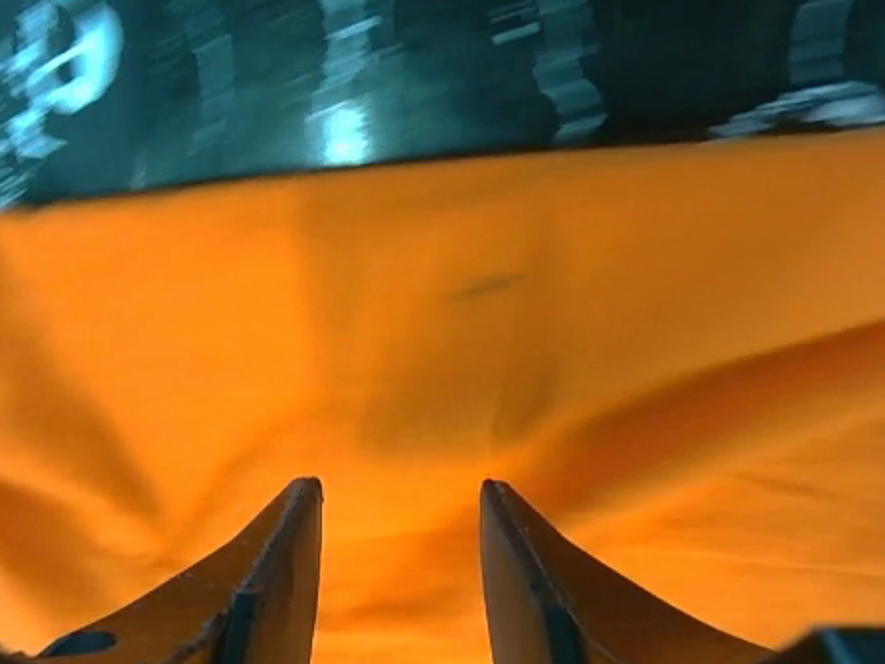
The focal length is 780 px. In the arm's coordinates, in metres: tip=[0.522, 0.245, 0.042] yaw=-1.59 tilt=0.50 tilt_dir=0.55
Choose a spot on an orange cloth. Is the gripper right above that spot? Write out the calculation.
Orange cloth: pixel (743, 360)
Going straight down, the gripper lands at: (424, 445)
Offset right in the picture ~ 0.061 m
Offset up in the picture ~ 0.025 m
Picture right, in the arm's axes = (cos(yaw), sin(yaw)) = (cos(-1.59), sin(-1.59)) = (-0.019, -1.000)
Picture up, in the arm's axes = (-sin(yaw), cos(yaw)) = (1.000, -0.019)
Move = offset right * picture right + offset up * picture up = 0.061 * (-0.019, -1.000) + 0.025 * (1.000, -0.019) = (0.024, -0.061) m
Goal = tip + move = (0.522, 0.245) + (0.024, -0.061) = (0.546, 0.184) m
Length of the move = sqrt(0.024**2 + (-0.061)**2) = 0.066 m
Lined up (within 0.02 m)? 0.066 >= 0.02, so no
